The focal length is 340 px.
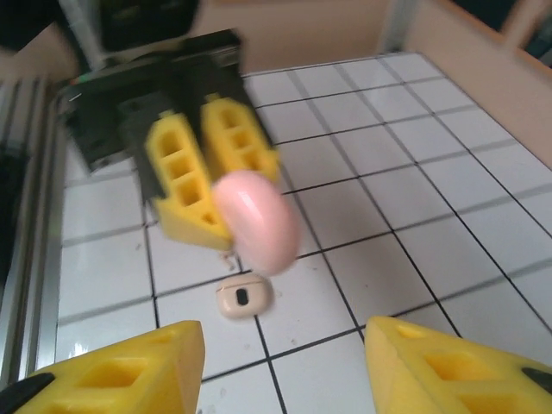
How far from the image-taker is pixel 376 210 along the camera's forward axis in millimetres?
459

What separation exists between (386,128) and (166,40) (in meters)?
0.485

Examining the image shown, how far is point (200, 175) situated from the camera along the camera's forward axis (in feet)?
0.501

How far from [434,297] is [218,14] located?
594mm

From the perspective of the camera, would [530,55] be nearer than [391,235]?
No

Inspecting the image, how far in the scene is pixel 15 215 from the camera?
0.423m

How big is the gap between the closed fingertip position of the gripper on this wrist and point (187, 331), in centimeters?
2.6

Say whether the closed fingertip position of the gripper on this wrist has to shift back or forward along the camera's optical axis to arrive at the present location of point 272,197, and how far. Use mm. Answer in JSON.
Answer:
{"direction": "forward", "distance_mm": 46}

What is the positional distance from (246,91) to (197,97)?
0.025 meters

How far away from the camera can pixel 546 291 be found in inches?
15.59

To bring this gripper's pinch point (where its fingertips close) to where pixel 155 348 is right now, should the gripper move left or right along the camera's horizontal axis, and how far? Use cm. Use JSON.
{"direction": "left", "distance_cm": 2.8}

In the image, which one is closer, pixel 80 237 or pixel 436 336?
pixel 436 336

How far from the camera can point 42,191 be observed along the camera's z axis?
1.489ft

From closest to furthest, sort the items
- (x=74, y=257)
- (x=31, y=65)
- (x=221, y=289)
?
1. (x=221, y=289)
2. (x=74, y=257)
3. (x=31, y=65)

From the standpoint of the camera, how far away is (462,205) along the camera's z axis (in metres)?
0.471

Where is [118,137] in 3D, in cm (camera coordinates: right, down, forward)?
(-8.0, -3.7, 17.2)

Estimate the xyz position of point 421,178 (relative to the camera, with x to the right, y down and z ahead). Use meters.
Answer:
(0.214, -0.047, 0.499)

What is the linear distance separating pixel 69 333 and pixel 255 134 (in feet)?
1.027

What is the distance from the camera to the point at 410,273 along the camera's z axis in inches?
15.87

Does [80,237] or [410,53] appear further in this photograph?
[410,53]

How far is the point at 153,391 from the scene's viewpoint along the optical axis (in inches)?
2.36

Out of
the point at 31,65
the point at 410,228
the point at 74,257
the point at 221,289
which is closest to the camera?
the point at 221,289

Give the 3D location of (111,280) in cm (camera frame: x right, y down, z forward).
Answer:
(-18.5, 7.9, 38.2)

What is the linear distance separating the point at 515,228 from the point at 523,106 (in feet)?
0.740

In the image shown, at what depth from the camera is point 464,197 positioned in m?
0.481

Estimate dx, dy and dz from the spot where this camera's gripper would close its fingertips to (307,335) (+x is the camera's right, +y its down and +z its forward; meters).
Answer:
(0.031, 0.095, 0.261)
